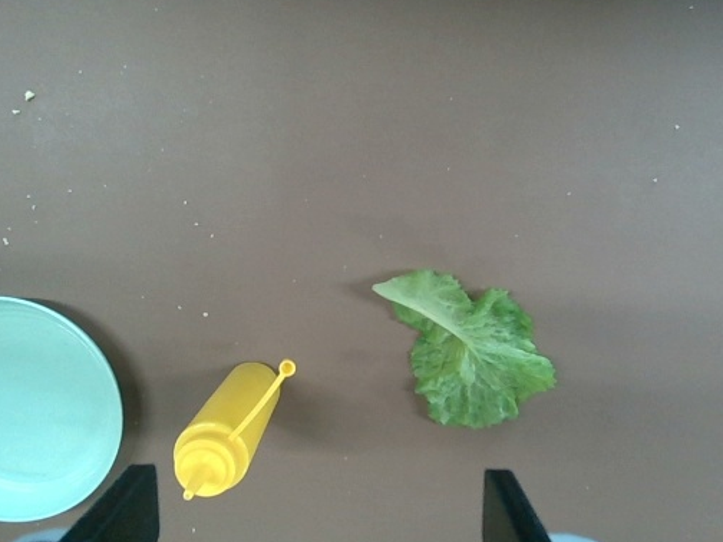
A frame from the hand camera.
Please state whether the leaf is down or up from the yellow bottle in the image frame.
up

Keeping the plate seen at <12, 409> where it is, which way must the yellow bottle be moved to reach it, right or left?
left

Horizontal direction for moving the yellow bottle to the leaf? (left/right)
right

